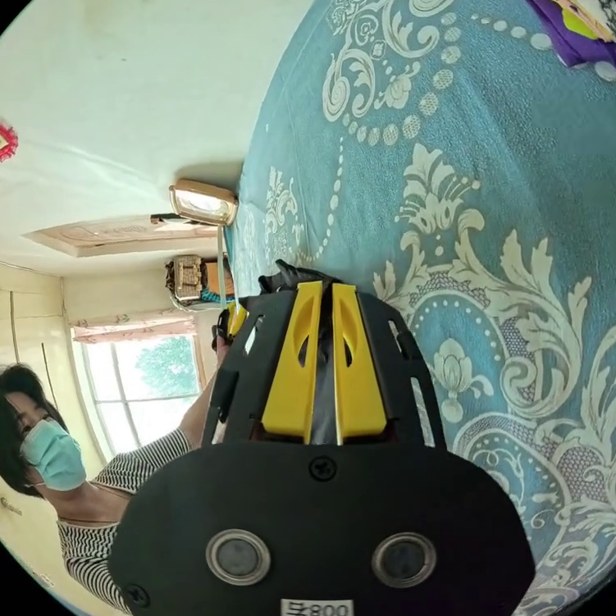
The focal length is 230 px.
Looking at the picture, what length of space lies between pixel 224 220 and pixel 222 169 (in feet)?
1.351

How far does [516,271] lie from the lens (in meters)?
0.087

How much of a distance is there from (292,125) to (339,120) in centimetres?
18.4

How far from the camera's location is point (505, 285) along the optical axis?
0.094m

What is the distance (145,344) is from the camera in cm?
304.1

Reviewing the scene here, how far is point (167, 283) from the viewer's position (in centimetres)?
243.4

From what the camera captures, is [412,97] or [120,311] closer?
[412,97]

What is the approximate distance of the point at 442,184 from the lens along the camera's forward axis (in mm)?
121

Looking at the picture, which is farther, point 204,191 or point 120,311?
point 120,311

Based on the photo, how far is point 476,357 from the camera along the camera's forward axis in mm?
116

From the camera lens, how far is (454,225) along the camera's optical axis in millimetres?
120

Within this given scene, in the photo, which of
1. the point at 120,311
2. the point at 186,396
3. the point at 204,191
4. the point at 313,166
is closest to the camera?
the point at 313,166

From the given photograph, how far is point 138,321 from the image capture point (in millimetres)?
2809

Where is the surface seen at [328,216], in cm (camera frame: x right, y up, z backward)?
(2.5, 11.3, -27.1)

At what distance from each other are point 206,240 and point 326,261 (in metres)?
2.364

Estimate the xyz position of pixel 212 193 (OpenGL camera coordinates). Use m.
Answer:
(-0.460, 0.529, -0.948)

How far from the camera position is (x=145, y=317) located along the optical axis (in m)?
2.862

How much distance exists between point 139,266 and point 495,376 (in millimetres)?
3483

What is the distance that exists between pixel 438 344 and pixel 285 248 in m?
0.358

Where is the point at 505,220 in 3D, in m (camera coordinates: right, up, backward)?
(0.105, 0.045, -0.088)

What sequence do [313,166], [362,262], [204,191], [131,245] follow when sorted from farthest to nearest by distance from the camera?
[131,245] > [204,191] > [313,166] > [362,262]

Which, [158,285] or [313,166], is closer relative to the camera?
[313,166]

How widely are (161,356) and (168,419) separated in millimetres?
1149
